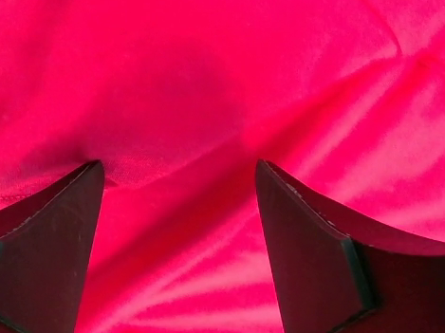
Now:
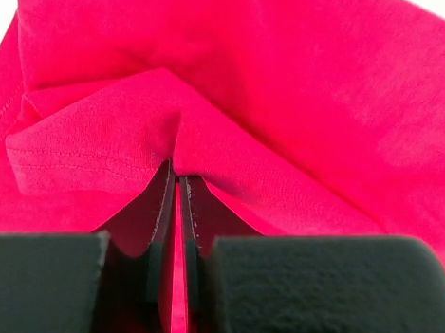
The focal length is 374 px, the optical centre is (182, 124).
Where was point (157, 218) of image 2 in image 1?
on the gripper
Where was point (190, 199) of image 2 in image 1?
on the gripper
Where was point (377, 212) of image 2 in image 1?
out of view
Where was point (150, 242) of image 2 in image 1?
on the gripper
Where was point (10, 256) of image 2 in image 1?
on the gripper
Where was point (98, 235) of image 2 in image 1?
on the gripper
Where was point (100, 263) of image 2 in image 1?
on the gripper
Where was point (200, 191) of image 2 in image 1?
on the gripper
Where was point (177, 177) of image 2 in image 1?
on the gripper
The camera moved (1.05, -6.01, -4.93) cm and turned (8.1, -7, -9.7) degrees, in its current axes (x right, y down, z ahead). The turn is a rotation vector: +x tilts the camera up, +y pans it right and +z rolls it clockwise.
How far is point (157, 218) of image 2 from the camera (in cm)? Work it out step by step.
Match in image 1: it moves with the camera, so can't triangulate
Depth by eye ~ 8.7 cm
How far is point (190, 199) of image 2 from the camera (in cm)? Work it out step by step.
Match in image 1: it moves with the camera, so can't triangulate
Depth by eye ~ 10.1 cm
